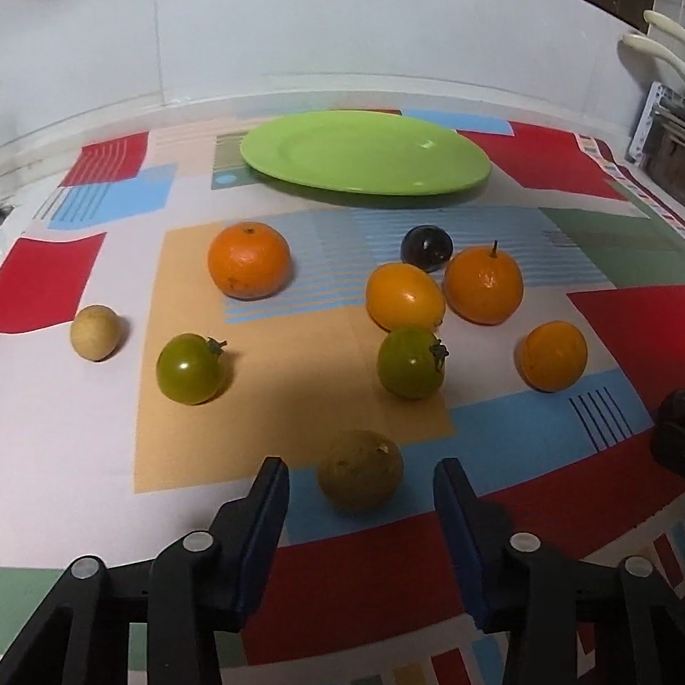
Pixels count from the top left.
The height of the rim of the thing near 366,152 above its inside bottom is 0.6 inches.
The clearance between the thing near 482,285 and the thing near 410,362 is 1.4 inches.
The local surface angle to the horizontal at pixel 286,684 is 0°.
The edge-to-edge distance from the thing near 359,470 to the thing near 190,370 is 2.2 inches.
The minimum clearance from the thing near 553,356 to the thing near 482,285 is 0.7 inches.
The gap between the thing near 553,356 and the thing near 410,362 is 1.5 inches.
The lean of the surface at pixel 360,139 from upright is 85°.
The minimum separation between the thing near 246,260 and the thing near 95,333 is 2.0 inches.
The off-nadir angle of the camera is 42°.
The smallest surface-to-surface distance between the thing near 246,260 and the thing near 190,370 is 1.6 inches.
